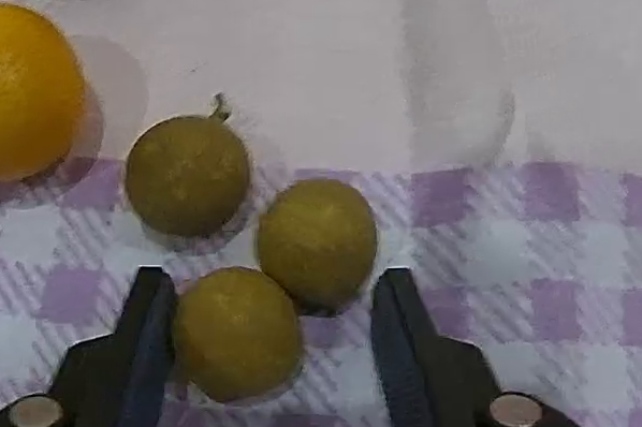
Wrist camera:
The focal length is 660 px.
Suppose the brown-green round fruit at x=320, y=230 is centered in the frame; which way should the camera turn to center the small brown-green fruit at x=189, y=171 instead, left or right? Left
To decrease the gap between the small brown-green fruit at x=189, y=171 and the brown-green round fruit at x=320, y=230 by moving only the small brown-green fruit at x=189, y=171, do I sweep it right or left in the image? Right
